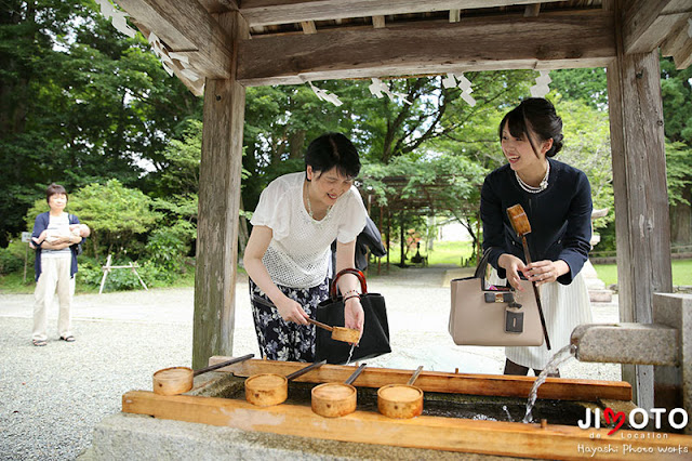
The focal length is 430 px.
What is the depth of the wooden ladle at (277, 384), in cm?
138.0
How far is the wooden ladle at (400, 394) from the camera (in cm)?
127.4
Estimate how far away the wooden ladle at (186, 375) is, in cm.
153.9
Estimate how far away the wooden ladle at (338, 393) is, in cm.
128.4
